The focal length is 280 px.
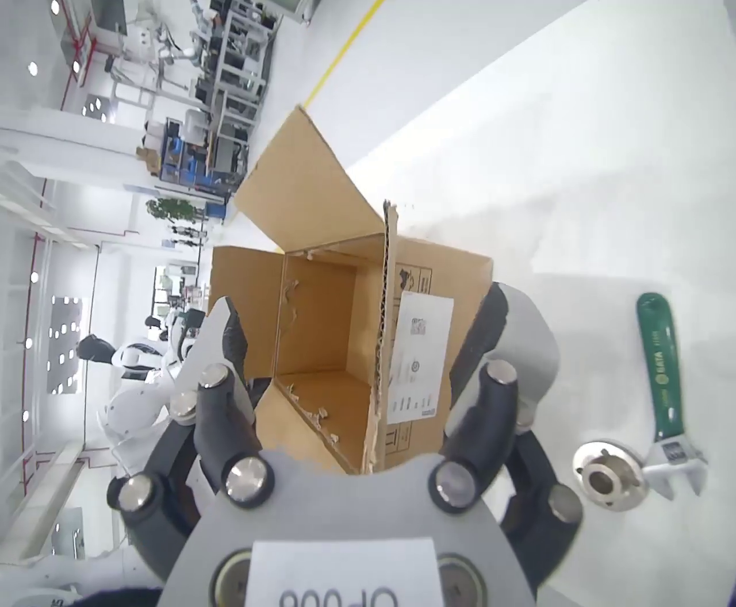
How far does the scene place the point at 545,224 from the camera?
0.276 m

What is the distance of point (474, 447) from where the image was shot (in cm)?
6.5

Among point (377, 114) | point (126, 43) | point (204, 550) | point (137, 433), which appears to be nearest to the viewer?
point (204, 550)

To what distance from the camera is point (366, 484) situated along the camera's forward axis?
5.7 centimetres

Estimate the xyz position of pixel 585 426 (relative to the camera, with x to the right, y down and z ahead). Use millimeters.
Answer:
(204, 122, 234)

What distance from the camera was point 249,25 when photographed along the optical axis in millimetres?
4095

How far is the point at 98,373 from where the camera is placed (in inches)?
227.18

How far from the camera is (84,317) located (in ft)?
19.122

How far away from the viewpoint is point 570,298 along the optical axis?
0.832 feet

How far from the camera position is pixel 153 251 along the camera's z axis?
249.61 inches

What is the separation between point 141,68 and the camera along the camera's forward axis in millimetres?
4435

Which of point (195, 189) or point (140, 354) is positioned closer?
point (140, 354)

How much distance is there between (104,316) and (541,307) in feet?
26.526

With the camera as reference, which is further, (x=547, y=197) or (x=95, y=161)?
(x=95, y=161)

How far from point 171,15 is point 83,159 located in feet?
9.779

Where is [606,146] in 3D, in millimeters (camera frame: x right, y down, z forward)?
(224, -132, 231)

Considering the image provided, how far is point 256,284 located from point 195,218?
6.819 metres

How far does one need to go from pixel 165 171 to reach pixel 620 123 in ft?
22.779

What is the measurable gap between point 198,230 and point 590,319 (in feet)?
24.280

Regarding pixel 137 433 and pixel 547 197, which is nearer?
pixel 547 197

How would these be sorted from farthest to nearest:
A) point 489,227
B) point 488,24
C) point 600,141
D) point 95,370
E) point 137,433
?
point 95,370 → point 488,24 → point 137,433 → point 489,227 → point 600,141

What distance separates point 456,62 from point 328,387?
1452mm

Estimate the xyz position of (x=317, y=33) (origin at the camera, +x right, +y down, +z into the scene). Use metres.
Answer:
(-0.422, -2.589, 2.625)
